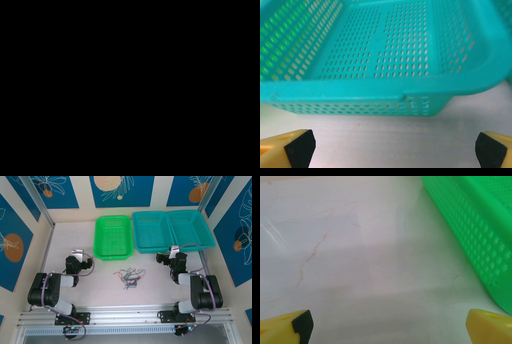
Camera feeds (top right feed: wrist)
What three-part shift, in the hand's frame, reaches the teal basket located at 384,84? Answer in a sentence. Answer: That's 0.2 inches to the left, 1.1 inches up and 0.5 inches forward.
